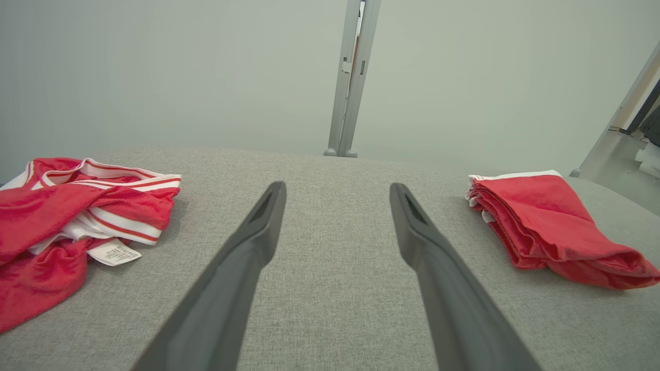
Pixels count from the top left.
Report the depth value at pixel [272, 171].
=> Around 36.5 centimeters
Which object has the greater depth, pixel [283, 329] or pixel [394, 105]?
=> Pixel [394, 105]
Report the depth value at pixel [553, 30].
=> Around 66.9 centimeters
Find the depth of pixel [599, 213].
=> Around 39.7 centimeters
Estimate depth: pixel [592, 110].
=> Around 82.6 centimeters
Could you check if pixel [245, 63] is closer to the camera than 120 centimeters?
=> Yes
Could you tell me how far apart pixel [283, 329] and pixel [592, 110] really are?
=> Around 119.4 centimeters
